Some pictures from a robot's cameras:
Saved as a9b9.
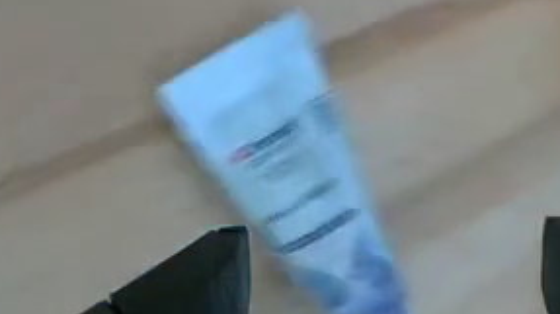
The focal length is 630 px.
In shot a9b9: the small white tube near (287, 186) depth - 5.9 in
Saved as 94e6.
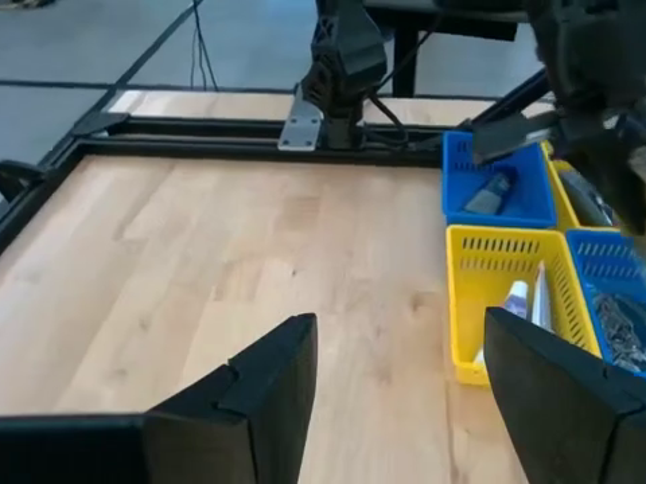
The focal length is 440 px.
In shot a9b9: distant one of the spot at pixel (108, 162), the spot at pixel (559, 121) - the spot at pixel (559, 121)
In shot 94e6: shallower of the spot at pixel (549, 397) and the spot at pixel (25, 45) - the spot at pixel (549, 397)
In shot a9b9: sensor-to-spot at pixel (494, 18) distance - 7.4 in
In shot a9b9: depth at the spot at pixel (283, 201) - 5.9 in
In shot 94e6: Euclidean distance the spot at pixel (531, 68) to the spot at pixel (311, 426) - 103.7 in
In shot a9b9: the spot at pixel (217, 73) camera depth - 5.7 in
